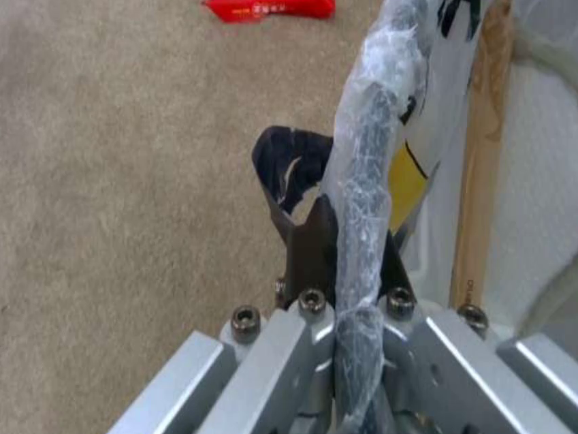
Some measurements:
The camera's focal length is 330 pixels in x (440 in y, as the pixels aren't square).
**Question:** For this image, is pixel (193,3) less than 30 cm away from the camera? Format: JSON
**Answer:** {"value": false}

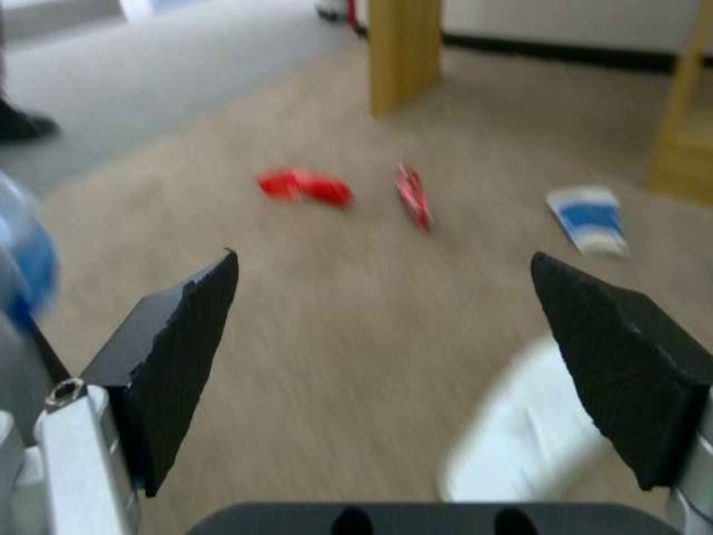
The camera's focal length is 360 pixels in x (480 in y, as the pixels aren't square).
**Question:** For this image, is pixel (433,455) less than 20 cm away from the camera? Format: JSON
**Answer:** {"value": false}

